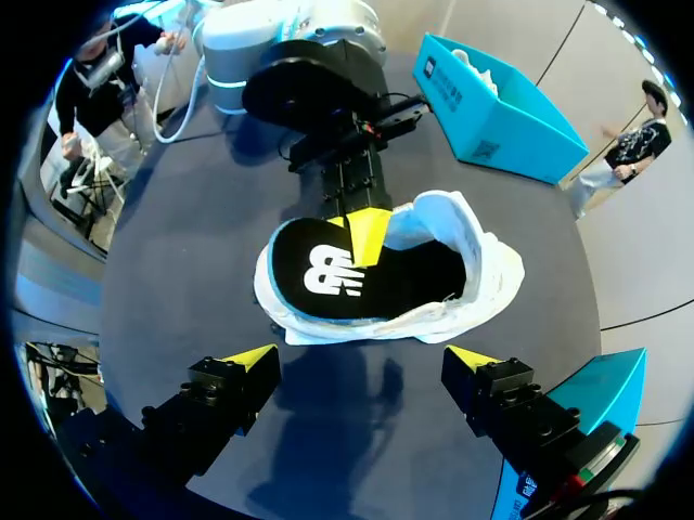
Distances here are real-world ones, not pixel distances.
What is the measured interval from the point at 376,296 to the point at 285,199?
196 millimetres

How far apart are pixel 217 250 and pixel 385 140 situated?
23.2 cm

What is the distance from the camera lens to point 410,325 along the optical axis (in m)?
0.154

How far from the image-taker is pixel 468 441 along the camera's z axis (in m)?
0.204

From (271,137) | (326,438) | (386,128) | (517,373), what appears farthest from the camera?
(271,137)

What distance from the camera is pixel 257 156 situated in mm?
296

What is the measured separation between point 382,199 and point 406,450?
264 mm

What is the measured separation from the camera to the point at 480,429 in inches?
2.38

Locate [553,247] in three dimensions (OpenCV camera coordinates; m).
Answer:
(0.357, -0.035, 0.316)

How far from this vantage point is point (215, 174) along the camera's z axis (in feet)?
0.917

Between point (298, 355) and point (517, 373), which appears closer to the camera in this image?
point (517, 373)

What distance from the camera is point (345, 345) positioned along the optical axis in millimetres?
231

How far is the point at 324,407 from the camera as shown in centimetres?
20.7

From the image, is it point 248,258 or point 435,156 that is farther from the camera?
point 435,156

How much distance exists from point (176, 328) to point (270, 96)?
0.896 ft

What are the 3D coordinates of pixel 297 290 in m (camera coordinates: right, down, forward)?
(-0.034, 0.013, 0.116)

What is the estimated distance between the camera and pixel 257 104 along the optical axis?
0.111 meters

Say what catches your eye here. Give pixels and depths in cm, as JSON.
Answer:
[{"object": "black insole", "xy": [401, 286], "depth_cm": 16.8}]
